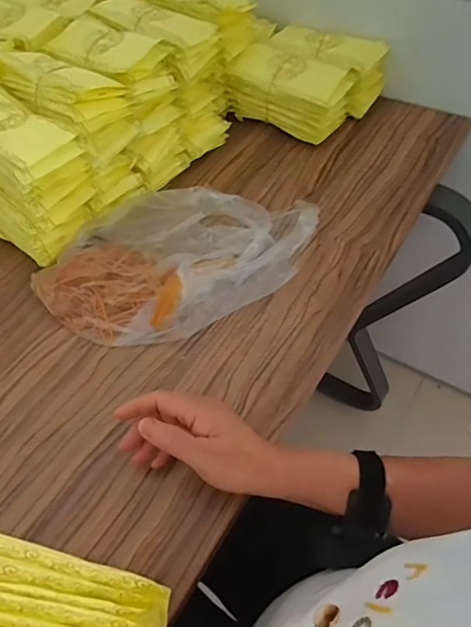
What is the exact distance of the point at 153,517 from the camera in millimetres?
423

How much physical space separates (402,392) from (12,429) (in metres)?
1.09

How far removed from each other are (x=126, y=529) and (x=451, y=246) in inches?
22.63

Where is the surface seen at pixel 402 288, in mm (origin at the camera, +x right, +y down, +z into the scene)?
(297, -45, 836)

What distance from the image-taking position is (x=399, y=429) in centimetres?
130.1

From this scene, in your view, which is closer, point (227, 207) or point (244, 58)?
point (227, 207)

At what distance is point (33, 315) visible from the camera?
0.57 metres

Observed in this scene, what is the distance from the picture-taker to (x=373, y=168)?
2.198 ft

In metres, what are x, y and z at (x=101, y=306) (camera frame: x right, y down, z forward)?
(-0.155, -0.009, 0.543)

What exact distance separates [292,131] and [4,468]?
1.939ft

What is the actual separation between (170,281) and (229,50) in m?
0.40

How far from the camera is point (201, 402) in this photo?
1.319 ft

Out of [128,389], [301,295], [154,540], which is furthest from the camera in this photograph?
[301,295]

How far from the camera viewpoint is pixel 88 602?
29.4cm

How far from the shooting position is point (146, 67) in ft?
1.95

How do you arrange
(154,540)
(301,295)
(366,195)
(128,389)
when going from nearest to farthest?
(154,540)
(128,389)
(301,295)
(366,195)

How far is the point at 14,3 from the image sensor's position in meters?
0.72

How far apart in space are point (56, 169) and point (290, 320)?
30.8 cm

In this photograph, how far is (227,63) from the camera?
709 millimetres

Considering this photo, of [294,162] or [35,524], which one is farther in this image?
[294,162]

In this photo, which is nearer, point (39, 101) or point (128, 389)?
point (128, 389)

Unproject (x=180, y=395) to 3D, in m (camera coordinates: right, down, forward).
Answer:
(-0.047, 0.072, 0.407)

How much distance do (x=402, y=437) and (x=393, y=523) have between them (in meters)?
0.99
